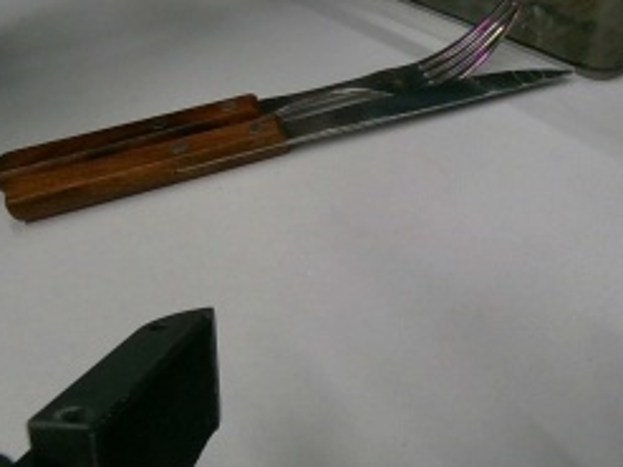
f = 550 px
Q1. Tell me how far into the scene the wooden handle sits, measured from the camera.
A1. Close to 18.9 cm.

Q2. Figure out the length of the wooden handle.
A2. 9.7 cm, roughly.

